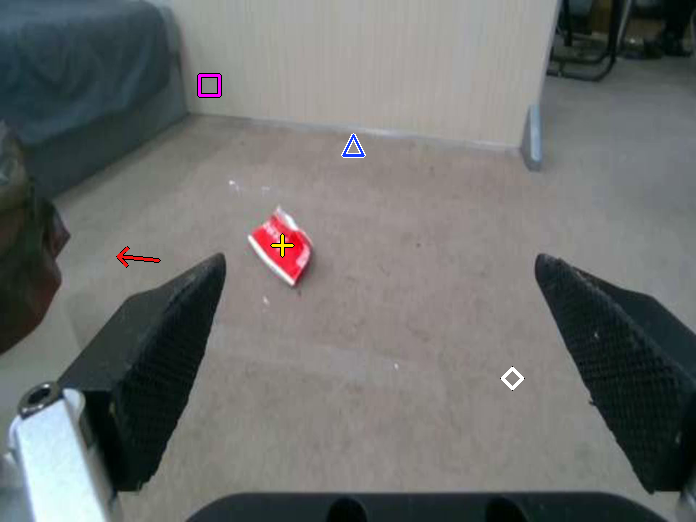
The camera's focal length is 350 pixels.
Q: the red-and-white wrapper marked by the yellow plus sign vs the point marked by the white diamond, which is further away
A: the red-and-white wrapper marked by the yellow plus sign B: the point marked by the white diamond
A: A: the red-and-white wrapper marked by the yellow plus sign
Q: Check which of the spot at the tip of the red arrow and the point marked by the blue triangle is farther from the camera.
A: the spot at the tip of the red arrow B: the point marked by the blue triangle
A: B: the point marked by the blue triangle
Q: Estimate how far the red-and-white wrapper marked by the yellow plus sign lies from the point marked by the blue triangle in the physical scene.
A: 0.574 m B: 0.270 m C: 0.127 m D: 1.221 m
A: A: 0.574 m
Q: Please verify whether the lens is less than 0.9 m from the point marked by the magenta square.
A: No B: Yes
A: A: No
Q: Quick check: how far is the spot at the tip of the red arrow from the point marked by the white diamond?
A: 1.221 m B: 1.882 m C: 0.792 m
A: C: 0.792 m
